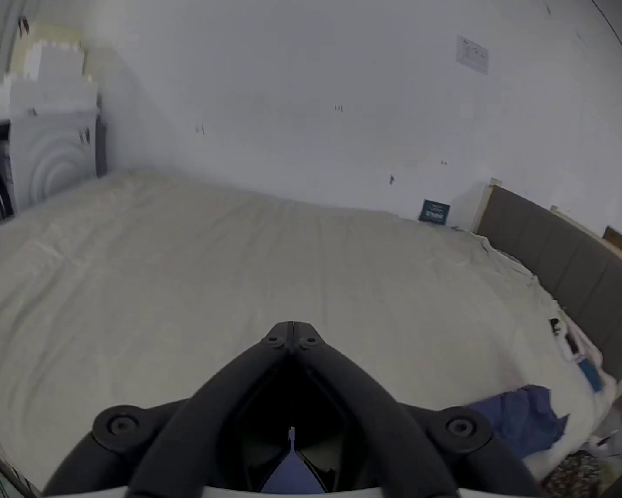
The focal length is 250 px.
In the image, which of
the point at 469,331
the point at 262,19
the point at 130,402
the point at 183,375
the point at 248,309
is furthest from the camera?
the point at 262,19

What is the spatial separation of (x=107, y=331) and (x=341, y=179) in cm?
108.7

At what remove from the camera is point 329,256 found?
705 millimetres

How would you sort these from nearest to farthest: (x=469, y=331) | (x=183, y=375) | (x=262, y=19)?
(x=183, y=375) < (x=469, y=331) < (x=262, y=19)

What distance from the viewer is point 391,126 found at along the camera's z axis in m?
1.03

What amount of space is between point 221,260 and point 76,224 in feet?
1.56

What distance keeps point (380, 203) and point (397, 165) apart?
0.21 meters

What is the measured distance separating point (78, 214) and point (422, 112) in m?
1.48

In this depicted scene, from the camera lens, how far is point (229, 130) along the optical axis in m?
1.02

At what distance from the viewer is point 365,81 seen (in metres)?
0.93

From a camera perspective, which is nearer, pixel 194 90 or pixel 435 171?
pixel 194 90

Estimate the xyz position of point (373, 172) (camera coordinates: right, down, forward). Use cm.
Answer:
(31.2, -36.6, 114.1)

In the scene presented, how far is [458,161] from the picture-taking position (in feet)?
3.66

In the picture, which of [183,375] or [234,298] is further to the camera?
[234,298]

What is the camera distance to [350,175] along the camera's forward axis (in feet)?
3.75

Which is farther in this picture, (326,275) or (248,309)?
(326,275)

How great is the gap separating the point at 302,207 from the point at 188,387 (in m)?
0.85

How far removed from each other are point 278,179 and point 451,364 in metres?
1.02

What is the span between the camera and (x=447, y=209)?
48.89 inches

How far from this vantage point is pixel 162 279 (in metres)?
0.46

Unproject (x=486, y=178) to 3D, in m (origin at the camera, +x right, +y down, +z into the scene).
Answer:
(1.021, -0.367, 1.159)

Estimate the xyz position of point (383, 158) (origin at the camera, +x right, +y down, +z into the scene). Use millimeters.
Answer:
(360, -426, 1109)

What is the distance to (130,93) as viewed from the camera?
87.5cm
